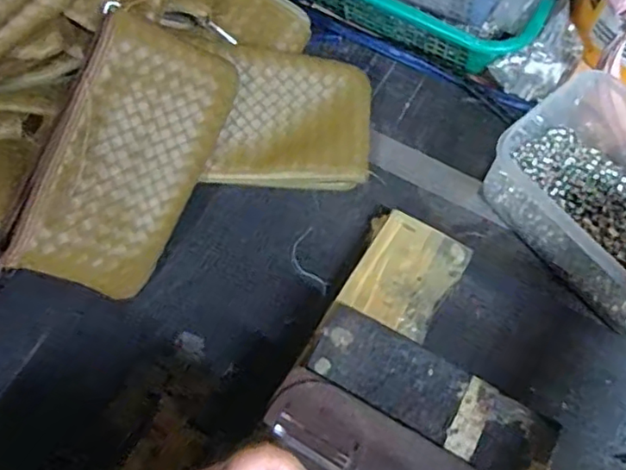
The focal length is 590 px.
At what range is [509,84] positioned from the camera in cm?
54.0

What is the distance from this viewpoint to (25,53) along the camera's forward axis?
43.5 cm

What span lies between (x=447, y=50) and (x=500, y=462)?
0.352 m

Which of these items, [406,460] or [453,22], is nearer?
[406,460]

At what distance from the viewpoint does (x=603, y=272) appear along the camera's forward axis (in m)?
0.473

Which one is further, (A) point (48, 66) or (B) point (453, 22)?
(B) point (453, 22)

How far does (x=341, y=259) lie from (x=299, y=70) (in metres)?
0.164

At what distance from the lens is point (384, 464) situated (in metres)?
0.372

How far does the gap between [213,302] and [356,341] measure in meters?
0.134

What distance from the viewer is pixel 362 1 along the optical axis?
555mm

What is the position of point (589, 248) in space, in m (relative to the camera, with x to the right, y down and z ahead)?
(0.223, 0.010, 0.475)

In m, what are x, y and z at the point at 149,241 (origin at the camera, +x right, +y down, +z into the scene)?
(-0.125, 0.004, 0.464)

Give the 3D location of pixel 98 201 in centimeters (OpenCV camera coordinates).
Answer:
(-15.4, -2.6, 43.3)

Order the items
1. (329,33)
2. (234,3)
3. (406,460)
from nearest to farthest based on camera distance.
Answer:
1. (406,460)
2. (234,3)
3. (329,33)

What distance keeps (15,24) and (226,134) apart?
0.171 metres

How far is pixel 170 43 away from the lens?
42.4 centimetres

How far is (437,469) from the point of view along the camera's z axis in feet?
1.230

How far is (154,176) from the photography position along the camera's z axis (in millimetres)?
450

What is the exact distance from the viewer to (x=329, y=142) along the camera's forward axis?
0.499 metres

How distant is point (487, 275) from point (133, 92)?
0.303 meters

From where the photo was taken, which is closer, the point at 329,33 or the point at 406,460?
the point at 406,460

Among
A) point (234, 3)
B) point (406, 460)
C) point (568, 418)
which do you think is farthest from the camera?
point (234, 3)

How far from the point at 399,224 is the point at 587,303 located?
0.525 ft
